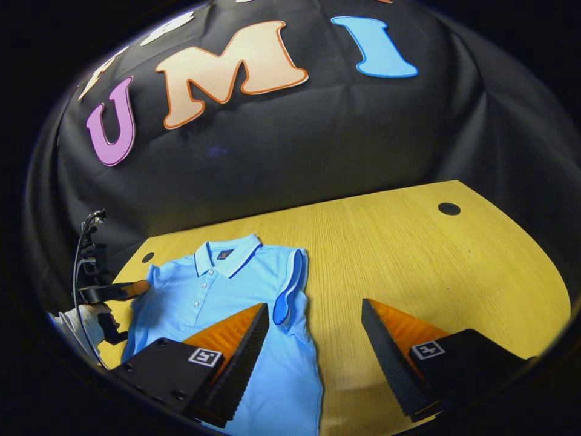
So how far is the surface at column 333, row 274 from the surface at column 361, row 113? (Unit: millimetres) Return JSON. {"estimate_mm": 381}
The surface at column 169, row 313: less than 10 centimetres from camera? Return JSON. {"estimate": false}
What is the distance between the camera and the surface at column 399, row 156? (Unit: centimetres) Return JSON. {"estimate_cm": 40.9}
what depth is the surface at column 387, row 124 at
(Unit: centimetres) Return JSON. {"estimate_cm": 36.1}
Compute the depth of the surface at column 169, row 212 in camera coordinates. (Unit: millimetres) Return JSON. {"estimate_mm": 523}
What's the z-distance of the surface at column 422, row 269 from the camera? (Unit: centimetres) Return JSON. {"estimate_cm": 22.8}
